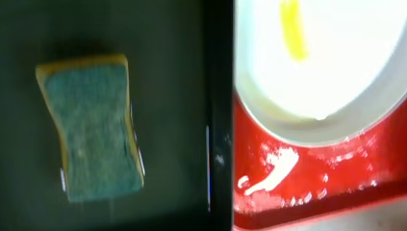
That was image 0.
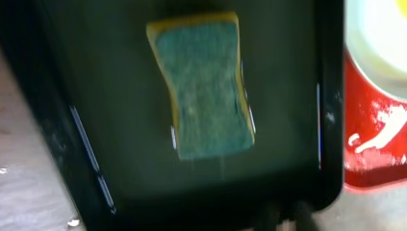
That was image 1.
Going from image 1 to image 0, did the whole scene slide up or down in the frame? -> down
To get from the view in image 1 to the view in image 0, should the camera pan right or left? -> right
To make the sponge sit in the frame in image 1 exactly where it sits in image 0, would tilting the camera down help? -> no
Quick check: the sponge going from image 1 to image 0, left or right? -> left
